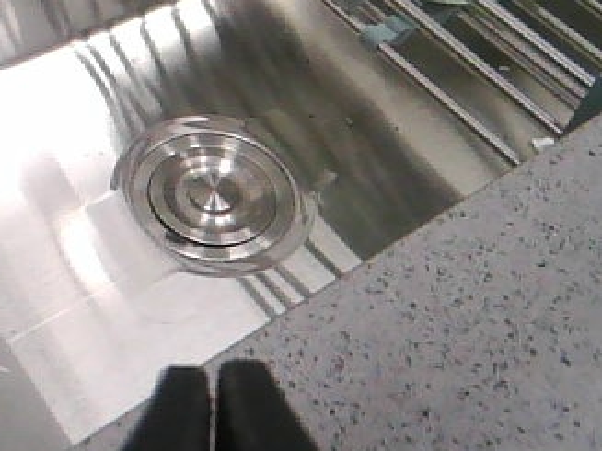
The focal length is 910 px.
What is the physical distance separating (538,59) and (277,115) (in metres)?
0.247

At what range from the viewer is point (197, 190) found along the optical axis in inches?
23.59

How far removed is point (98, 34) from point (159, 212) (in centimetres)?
16.1

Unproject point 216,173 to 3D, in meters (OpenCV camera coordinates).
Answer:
(-0.058, -0.035, 0.611)

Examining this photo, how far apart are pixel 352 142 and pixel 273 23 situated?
0.396 ft

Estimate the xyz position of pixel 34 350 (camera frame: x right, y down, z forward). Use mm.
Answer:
(-150, 70, 501)

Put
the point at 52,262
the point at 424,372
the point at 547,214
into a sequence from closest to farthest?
the point at 424,372
the point at 547,214
the point at 52,262

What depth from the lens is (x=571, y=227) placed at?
1.167 feet

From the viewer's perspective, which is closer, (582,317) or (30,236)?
(582,317)

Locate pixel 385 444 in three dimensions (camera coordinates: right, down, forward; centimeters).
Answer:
(2.6, 6.8, 28.8)

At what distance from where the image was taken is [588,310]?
334mm

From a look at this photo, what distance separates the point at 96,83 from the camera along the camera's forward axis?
62.8cm

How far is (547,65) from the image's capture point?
43.9 centimetres

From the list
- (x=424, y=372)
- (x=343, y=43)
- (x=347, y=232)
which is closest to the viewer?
(x=424, y=372)

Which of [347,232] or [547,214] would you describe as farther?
[347,232]

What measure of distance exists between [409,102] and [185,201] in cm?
17.7

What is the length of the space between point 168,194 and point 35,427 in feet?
0.597

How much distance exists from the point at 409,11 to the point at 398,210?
0.164 m

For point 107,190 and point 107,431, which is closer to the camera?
point 107,431

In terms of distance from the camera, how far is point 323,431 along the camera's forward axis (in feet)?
0.937

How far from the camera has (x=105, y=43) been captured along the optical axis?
649 millimetres

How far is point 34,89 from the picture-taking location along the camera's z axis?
610mm

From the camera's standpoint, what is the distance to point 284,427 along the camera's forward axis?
0.098 metres
